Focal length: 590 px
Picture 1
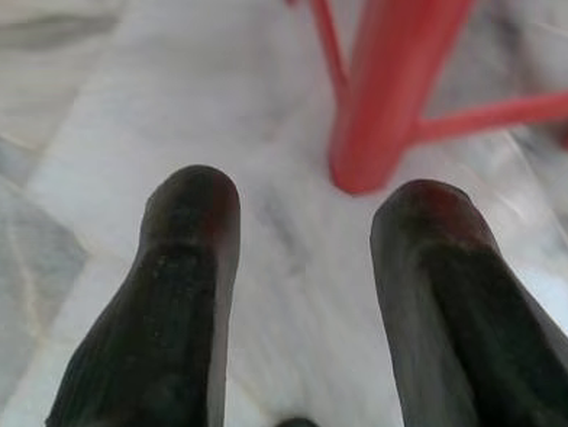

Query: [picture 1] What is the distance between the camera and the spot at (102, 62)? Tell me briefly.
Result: Around 80.0 centimeters.
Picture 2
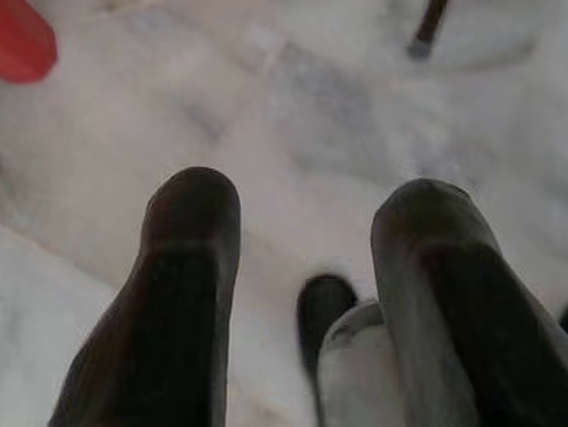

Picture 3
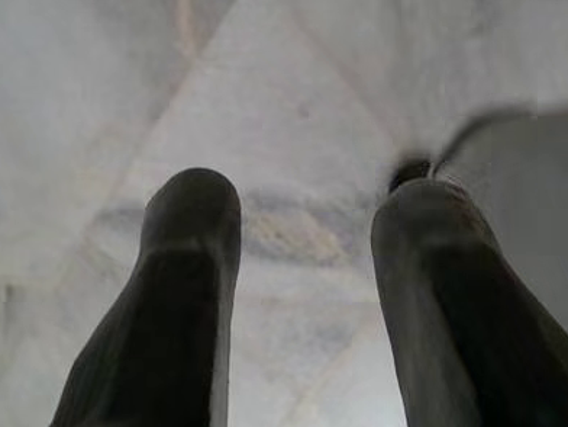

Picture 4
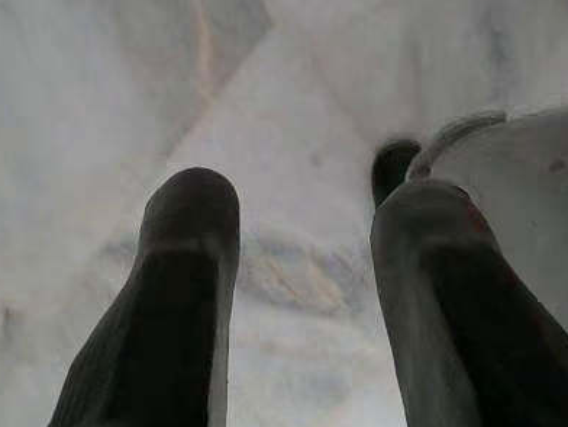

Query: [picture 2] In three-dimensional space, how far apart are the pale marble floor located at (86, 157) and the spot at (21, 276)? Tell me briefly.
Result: Best guess: 14.9 centimeters.
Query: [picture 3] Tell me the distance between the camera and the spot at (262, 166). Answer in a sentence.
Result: The spot at (262, 166) sits about 64.0 centimeters away.
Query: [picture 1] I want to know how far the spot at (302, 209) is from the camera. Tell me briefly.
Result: Estimated at 71.0 centimeters.
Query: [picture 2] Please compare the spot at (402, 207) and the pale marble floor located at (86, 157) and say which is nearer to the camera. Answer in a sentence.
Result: That would be the spot at (402, 207).
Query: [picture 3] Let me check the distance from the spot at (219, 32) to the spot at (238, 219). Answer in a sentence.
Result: That's roughly 56.7 centimeters.
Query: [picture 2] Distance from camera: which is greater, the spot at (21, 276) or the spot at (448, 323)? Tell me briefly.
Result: The spot at (21, 276).
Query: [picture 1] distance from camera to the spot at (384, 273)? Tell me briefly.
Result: Looks like 9.8 centimeters.
